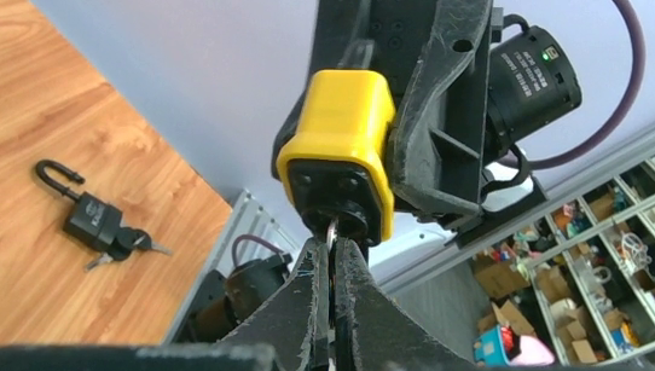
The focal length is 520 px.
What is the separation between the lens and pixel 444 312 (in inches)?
147.10

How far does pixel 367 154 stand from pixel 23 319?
0.446 metres

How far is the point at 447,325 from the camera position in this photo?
11.980 feet

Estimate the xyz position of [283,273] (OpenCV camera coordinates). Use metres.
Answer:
(-0.047, 0.095, 0.565)

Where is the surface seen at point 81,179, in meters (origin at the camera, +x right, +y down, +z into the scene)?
(-0.280, -0.007, 0.599)

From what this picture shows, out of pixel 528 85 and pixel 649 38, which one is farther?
pixel 649 38

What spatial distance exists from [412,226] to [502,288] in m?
4.504

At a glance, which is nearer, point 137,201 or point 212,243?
point 137,201

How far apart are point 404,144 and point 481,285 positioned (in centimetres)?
494.7

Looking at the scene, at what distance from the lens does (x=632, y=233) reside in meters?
4.588

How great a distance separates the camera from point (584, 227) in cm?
497.1

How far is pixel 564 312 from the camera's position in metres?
4.342

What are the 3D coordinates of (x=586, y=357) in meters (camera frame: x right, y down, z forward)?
(2.020, 1.338, 3.993)

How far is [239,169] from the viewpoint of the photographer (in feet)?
2.863

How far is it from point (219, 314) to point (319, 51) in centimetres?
44.3

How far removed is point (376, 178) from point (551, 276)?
503.1 cm

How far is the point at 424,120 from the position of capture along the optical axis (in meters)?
0.169

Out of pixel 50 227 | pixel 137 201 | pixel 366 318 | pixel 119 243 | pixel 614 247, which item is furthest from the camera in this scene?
pixel 614 247

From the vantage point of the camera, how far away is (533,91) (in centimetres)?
29.0

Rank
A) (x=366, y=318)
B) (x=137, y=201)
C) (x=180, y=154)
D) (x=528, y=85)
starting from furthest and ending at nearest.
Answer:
(x=180, y=154) → (x=137, y=201) → (x=528, y=85) → (x=366, y=318)

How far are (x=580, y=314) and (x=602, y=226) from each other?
892mm

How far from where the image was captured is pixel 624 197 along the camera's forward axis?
16.158ft

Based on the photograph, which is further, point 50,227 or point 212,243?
point 212,243
